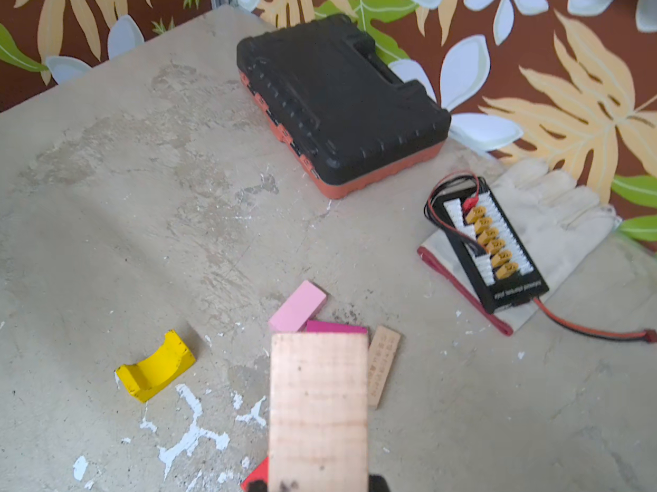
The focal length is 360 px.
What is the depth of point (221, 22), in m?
0.625
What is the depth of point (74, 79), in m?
0.531
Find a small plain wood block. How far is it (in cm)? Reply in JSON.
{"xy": [317, 442], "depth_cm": 8.7}
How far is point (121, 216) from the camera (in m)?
0.420
